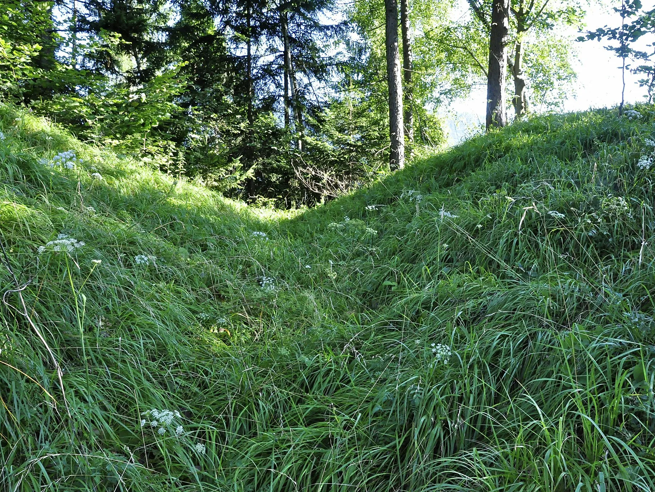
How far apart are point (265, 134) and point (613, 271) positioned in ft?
34.6

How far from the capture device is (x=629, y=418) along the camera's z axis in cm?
176

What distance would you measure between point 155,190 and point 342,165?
23.7 ft

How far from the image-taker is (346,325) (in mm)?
3121

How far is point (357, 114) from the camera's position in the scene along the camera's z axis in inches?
484

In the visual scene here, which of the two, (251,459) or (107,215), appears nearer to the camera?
(251,459)

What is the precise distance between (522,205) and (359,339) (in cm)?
211

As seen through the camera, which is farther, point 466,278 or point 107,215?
point 107,215

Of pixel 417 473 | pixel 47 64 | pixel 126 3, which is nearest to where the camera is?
pixel 417 473

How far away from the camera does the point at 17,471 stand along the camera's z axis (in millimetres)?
1689

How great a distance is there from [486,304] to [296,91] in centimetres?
1176

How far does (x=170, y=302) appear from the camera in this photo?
3099 mm

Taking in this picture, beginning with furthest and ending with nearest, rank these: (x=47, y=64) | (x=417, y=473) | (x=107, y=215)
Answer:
(x=47, y=64), (x=107, y=215), (x=417, y=473)

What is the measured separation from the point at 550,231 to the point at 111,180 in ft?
16.5

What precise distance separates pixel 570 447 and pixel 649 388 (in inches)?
16.4

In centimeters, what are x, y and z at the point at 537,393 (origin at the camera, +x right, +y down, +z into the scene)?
(105, 74, 206)

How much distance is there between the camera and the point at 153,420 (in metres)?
2.07

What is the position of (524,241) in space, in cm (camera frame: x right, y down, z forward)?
(165, -4, 344)

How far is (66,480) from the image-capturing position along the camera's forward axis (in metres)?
1.71

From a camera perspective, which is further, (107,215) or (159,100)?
(159,100)

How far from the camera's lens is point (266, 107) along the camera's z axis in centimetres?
1303

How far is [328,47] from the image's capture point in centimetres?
1355

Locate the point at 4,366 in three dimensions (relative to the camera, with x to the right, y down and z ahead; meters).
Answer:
(-1.60, 0.60, 2.04)
